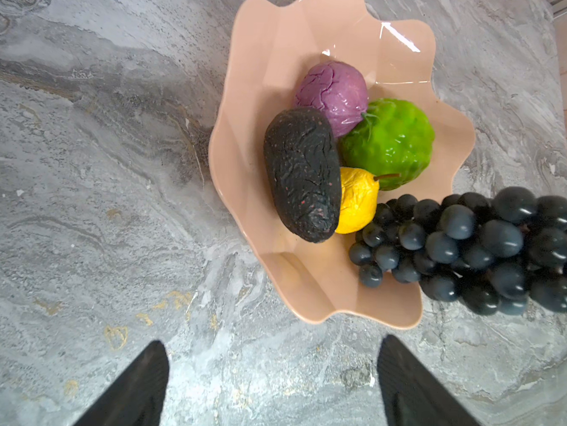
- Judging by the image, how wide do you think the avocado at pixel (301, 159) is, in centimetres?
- I'd say 4.9 cm.
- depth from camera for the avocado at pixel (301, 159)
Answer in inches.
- I'd estimate 7.4 in.
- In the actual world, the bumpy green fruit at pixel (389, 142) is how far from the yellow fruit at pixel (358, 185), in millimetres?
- Around 41 mm.
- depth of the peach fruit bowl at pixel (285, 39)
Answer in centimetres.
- Depth: 22.0 cm.
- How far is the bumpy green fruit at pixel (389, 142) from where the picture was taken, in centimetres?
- About 21.8 cm from the camera.
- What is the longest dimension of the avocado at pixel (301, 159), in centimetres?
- It measures roughly 8.8 cm.
